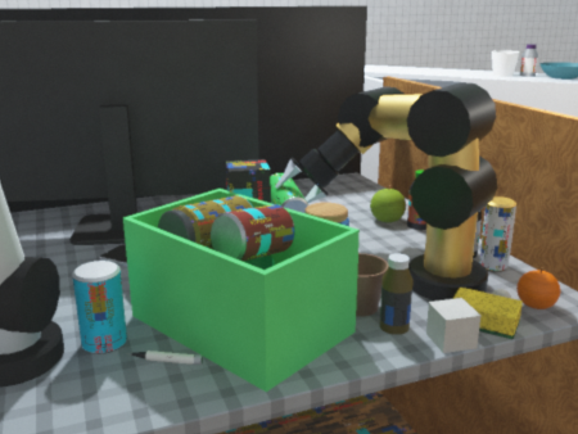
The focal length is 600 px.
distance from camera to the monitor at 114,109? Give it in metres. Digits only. 1.216
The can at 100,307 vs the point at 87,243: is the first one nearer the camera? Yes.
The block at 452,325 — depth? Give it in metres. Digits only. 0.864
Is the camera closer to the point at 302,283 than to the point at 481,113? Yes.
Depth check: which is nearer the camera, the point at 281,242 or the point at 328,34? point at 281,242
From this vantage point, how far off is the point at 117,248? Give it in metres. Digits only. 1.217
